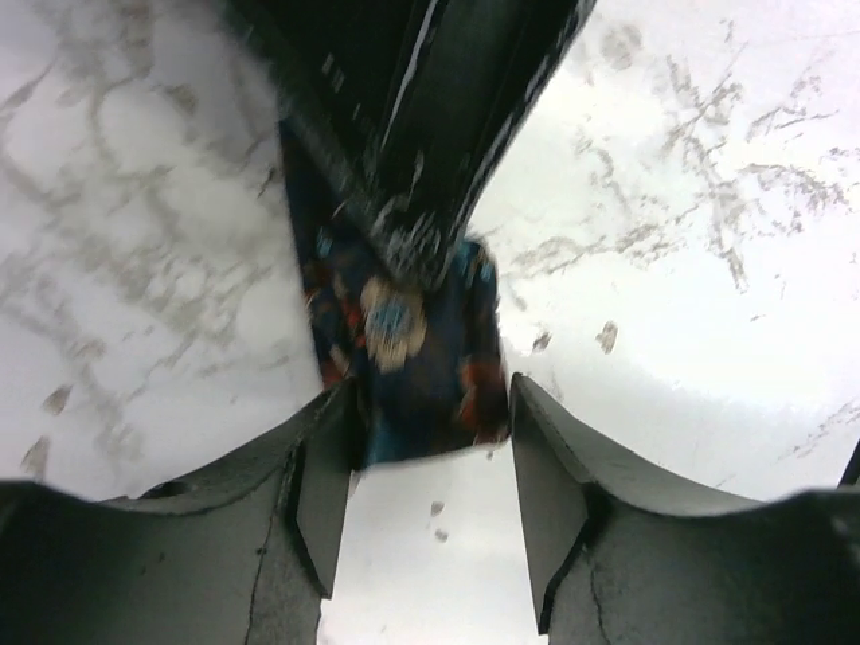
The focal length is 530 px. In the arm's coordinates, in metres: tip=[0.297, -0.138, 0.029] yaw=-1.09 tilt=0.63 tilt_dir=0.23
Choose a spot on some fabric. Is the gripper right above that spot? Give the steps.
Fabric: pixel (422, 355)
Going straight down, the gripper lands at: (431, 390)
Error right in the picture ≈ -0.004 m
Error up in the picture ≈ 0.012 m
Picture right, in the arm's axes = (cos(yaw), sin(yaw)) = (cos(-1.09), sin(-1.09)) = (0.462, -0.887)
Picture up, in the arm's axes = (-sin(yaw), cos(yaw)) = (0.887, 0.462)
Move = error right · picture right + error up · picture up = -0.004 · (0.462, -0.887) + 0.012 · (0.887, 0.462) = (0.009, 0.009) m
New position = tip + move = (0.297, -0.138) + (0.009, 0.009) = (0.306, -0.129) m
Length of the move = √(0.009² + 0.009²) = 0.013 m
Lined up (within 0.02 m)? 0.013 < 0.02, so yes
